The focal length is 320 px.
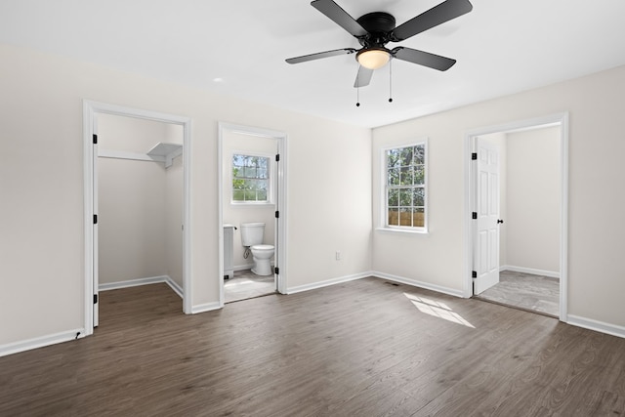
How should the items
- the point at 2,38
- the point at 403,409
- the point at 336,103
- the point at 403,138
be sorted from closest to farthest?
the point at 403,409, the point at 2,38, the point at 336,103, the point at 403,138

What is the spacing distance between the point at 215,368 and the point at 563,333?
320 cm

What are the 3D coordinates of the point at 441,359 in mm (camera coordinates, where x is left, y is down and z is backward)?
(-1035, 1210, -2527)

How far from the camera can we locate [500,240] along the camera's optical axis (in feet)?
18.9

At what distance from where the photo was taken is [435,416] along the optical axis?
6.10 ft

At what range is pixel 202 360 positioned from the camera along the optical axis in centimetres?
252

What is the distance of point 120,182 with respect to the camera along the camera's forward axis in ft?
15.4

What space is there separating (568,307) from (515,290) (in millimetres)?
1265

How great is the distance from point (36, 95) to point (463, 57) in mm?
3749

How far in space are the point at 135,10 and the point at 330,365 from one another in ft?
9.57

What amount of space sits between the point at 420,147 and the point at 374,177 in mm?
913

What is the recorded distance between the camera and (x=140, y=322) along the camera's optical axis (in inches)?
131

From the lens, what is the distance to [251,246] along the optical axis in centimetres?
563

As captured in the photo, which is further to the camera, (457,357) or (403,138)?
(403,138)

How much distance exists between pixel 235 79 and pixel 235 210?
113 inches

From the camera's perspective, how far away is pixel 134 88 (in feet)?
10.5

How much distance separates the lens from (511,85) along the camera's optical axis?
11.3 feet

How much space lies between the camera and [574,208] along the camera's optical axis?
3.25 meters

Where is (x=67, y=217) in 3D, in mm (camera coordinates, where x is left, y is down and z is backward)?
(2229, 80, -2881)

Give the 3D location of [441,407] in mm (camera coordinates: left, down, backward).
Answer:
(-794, 1223, -1940)

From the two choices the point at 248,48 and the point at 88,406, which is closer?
the point at 88,406

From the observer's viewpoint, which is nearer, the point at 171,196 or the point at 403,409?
the point at 403,409

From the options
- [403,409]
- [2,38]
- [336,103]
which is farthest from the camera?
[336,103]
